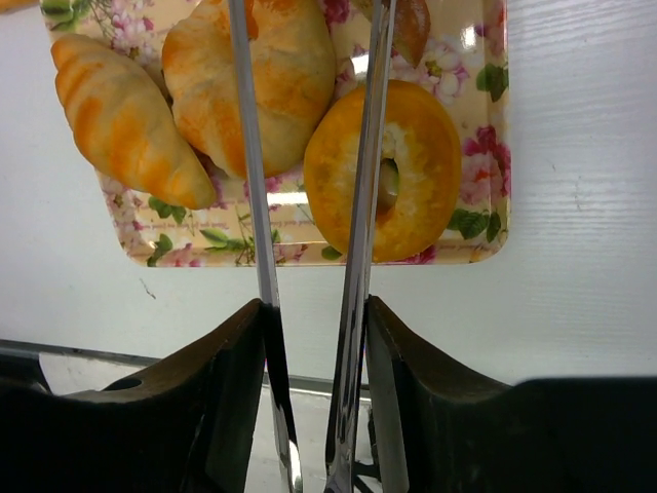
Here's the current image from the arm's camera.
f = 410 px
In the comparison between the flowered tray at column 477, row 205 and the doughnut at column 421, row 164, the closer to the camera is the doughnut.
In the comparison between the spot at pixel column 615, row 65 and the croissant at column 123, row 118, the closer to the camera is the spot at pixel column 615, row 65.
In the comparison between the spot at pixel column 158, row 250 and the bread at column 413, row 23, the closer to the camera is the bread at column 413, row 23.
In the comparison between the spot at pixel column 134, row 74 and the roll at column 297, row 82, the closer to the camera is the roll at column 297, row 82.
